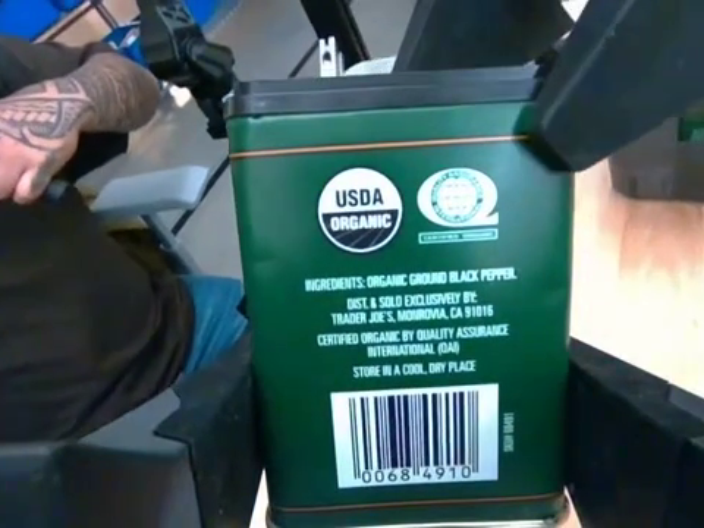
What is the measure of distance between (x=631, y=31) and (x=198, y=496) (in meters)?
0.088

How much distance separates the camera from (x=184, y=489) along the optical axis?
63 millimetres

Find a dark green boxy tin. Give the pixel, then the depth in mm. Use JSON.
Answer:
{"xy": [401, 279], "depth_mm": 78}

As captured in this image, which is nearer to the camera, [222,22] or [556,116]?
[556,116]

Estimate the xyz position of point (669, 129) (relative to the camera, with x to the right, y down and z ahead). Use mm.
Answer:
(200, -85, 294)

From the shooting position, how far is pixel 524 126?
73mm

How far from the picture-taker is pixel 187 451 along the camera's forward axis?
6.3 centimetres

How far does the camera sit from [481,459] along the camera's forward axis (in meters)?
0.084

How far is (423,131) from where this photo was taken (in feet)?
0.241

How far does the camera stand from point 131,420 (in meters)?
0.065

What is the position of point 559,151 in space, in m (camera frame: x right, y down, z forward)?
(0.031, -0.017, 0.071)

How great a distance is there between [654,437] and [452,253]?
0.130ft

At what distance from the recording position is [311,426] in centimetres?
8.2

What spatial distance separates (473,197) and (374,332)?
0.027 meters

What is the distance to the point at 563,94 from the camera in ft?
0.220

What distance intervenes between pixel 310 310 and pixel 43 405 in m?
0.578

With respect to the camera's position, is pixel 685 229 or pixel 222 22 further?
pixel 222 22

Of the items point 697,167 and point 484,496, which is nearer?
point 484,496
